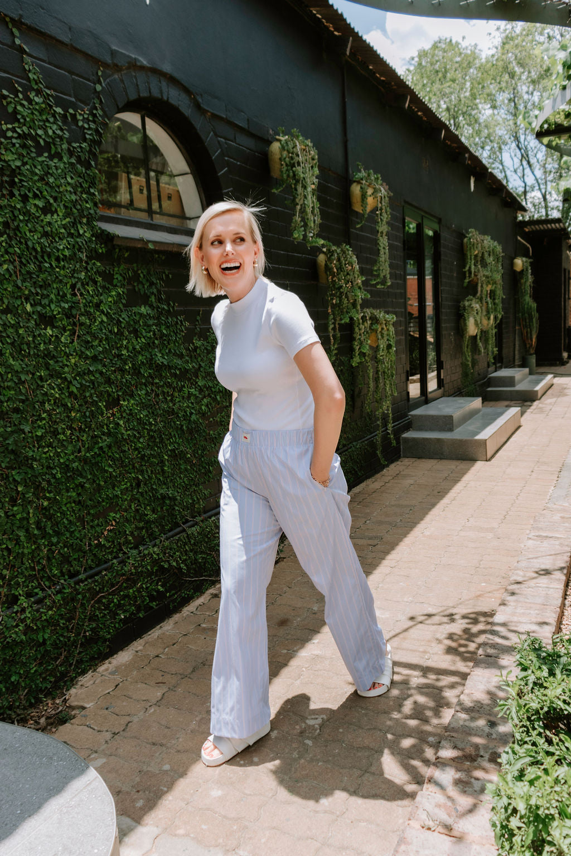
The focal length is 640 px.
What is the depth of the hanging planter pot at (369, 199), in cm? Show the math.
Endpoints: (366, 184), (366, 215)
Real size ≈ 31.5 cm
Size in the image = 215 − 184 = 31 px
Depth = focal length × real size / size in the image = 640 × 31.5 / 31 = 650.3 cm
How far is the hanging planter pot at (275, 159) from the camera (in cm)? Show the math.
Endpoints: (275, 140), (275, 178)
Real size ≈ 28.9 cm
Size in the image = 178 − 140 = 38 px
Depth = focal length × real size / size in the image = 640 × 28.9 / 38 = 486.7 cm
